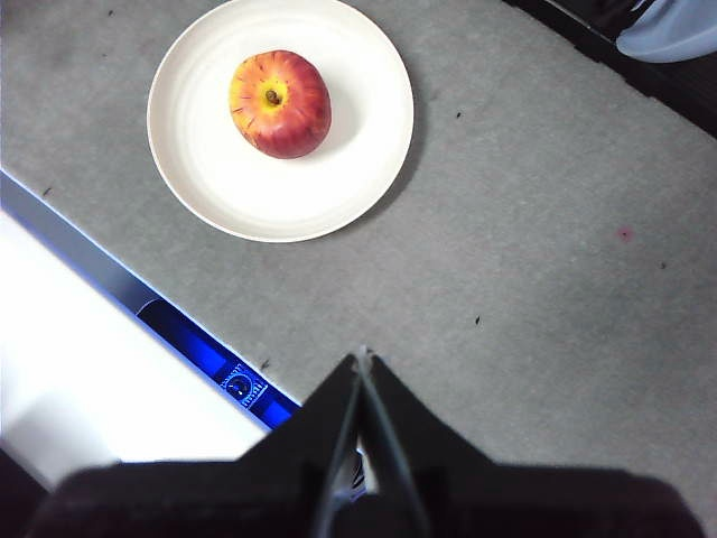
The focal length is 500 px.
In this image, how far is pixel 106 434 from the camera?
1.177 feet

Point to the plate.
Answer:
(359,167)

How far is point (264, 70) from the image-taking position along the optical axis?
13.36 inches

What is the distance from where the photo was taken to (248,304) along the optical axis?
0.380 m

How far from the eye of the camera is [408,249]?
1.278ft

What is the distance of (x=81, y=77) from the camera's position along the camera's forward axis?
409 mm

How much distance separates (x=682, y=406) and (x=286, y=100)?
35.9 cm

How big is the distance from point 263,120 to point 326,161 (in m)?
0.066

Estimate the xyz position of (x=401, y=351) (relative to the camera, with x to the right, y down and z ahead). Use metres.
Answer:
(0.026, 0.063, 0.377)

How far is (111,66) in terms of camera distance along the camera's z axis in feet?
1.347

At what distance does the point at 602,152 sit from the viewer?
0.402m

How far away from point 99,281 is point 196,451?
14.6cm

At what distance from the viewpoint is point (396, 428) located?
0.295ft

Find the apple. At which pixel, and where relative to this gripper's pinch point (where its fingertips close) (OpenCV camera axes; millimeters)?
(279, 104), offset (-59, -136, 209)

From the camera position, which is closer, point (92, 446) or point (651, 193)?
point (92, 446)

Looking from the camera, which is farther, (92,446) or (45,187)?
(45,187)

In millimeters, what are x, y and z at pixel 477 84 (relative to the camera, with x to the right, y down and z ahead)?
(90, -149, 411)

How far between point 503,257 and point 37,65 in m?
0.405
